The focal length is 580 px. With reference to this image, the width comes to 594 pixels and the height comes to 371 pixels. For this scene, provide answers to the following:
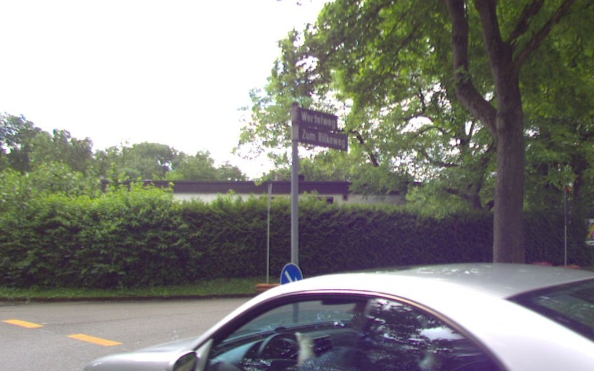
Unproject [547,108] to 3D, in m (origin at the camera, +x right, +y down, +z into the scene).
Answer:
(6.97, -2.10, 15.55)

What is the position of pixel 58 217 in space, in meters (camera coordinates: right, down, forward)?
(-6.60, 0.93, 17.11)

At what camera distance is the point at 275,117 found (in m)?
23.1

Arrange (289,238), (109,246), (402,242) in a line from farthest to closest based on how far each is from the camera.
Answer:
(402,242)
(289,238)
(109,246)

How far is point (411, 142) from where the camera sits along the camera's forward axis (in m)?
22.4

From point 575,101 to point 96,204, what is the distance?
1320cm

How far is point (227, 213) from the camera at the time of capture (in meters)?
17.4

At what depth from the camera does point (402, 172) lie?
23.0 meters

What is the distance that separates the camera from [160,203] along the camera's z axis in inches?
671

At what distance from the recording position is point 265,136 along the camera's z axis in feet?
77.8

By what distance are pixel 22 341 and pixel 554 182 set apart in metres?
14.7

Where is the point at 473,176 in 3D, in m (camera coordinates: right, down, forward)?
(7.03, -0.35, 22.39)

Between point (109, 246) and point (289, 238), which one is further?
point (289, 238)

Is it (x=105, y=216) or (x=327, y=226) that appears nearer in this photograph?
(x=105, y=216)

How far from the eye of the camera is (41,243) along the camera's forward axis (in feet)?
55.9

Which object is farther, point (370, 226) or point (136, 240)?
point (370, 226)

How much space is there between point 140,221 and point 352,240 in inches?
249

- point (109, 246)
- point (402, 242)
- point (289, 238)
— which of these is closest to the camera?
point (109, 246)

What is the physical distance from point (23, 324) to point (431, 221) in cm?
1243

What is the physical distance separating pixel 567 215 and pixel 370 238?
7734 millimetres

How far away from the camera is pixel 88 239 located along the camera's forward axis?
16.9m

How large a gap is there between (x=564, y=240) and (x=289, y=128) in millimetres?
13391

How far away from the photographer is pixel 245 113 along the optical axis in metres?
27.1
